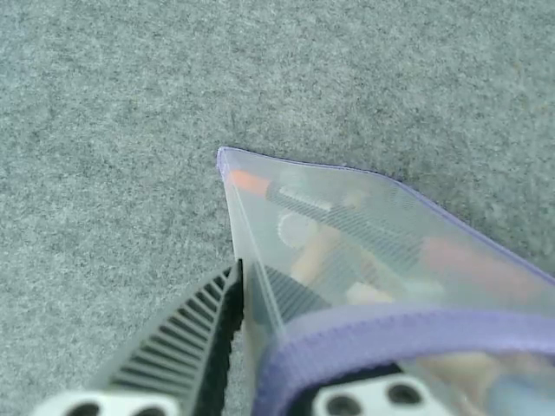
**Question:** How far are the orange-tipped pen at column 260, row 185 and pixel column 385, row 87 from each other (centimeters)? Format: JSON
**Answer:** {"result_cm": 14}

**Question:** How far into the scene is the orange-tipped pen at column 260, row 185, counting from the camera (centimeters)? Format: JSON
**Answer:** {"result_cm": 24}

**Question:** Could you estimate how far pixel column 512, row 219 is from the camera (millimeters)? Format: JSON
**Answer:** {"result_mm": 293}

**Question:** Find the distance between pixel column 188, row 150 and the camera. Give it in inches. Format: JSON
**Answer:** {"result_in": 11}

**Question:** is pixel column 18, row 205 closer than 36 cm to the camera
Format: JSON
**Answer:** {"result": true}

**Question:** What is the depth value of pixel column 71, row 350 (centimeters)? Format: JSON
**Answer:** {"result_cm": 24}

